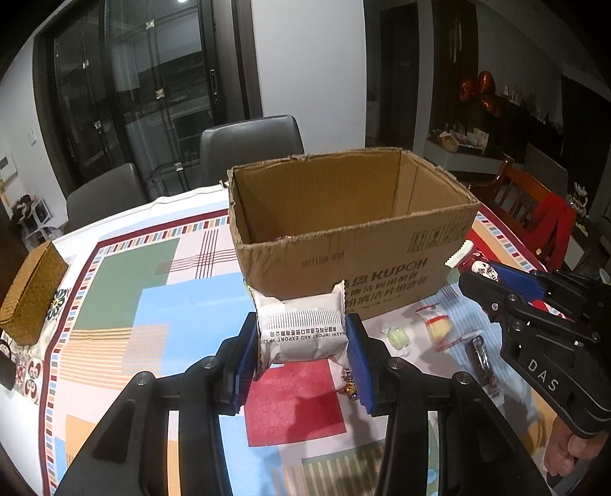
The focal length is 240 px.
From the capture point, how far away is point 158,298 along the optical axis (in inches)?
12.03

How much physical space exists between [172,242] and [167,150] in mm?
1167

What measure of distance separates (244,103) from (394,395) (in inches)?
53.96

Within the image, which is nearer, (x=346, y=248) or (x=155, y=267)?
(x=346, y=248)

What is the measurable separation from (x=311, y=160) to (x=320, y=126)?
3.618 ft

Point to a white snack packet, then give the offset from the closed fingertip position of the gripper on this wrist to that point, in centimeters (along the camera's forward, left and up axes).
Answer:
(301, 332), offset (-2.9, 0.0, 0.2)

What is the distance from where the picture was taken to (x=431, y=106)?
173.8 centimetres

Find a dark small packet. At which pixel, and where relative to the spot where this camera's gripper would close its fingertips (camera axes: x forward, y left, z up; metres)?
(482, 356), offset (0.062, -0.205, -0.076)

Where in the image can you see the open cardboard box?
[343,244]

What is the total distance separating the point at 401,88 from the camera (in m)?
2.149

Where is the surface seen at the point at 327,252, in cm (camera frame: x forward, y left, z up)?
(16.3, -1.7, 0.5)

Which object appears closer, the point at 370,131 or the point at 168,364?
the point at 168,364

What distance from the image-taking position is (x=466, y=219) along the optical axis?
181 mm

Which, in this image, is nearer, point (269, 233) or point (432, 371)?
point (432, 371)

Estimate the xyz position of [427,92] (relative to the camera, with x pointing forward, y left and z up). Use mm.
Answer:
(1704, -1288, 1714)

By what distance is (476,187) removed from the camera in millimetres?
600

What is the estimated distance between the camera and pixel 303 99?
1036 mm

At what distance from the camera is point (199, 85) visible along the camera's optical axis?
945mm

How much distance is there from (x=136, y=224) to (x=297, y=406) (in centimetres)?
54.3

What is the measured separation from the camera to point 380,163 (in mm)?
280

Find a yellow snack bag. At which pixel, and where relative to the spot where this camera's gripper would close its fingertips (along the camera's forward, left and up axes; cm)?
(438,330), offset (10.2, -16.0, -4.8)

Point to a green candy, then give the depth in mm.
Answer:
(397,336), 236 mm
